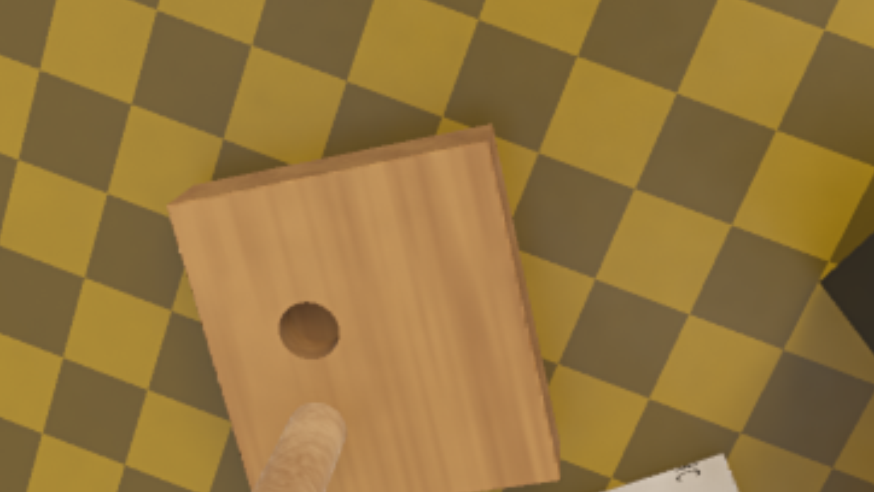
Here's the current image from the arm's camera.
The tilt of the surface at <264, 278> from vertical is 90°.
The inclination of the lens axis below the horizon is 72°.
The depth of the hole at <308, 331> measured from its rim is 1.1 centimetres.
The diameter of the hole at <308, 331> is 1.5 centimetres.
